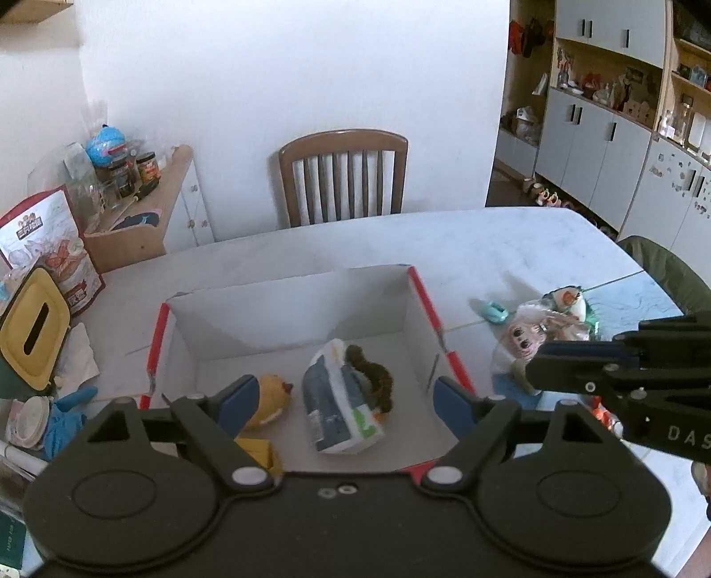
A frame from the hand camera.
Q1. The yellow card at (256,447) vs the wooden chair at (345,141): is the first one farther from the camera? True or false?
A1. false

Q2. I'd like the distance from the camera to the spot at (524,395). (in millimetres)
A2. Its depth is about 350 mm.

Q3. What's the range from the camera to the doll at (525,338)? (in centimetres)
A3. Approximately 38.2 cm.

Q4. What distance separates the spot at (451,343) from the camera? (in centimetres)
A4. Its depth is about 41.6 cm.

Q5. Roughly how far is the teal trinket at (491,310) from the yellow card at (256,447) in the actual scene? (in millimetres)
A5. Estimated: 343 mm.

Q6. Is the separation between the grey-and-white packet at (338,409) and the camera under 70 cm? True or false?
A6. true

